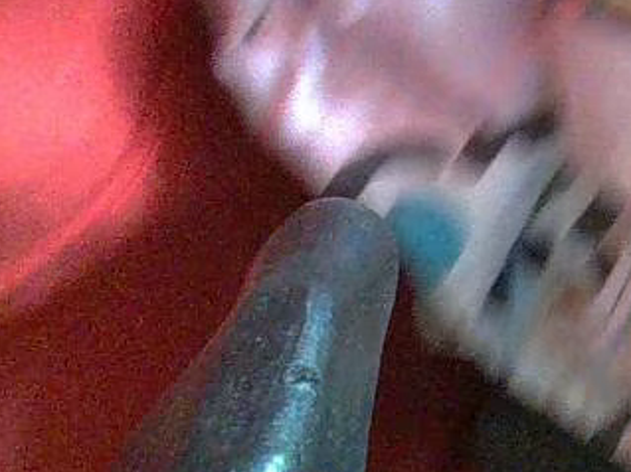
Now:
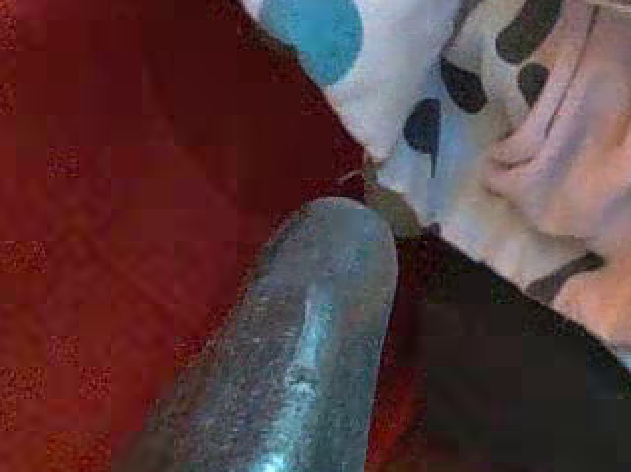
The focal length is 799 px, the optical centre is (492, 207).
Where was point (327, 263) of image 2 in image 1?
on the gripper
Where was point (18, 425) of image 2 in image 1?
out of view
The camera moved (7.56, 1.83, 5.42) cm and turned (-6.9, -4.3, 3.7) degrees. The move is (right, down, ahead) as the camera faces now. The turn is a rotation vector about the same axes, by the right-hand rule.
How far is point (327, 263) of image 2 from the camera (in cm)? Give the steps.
Match in image 1: it moves with the camera, so can't triangulate
Depth by eye: about 8.2 cm
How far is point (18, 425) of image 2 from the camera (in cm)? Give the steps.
Match in image 1: out of view, so can't triangulate
Depth by eye: about 26.7 cm
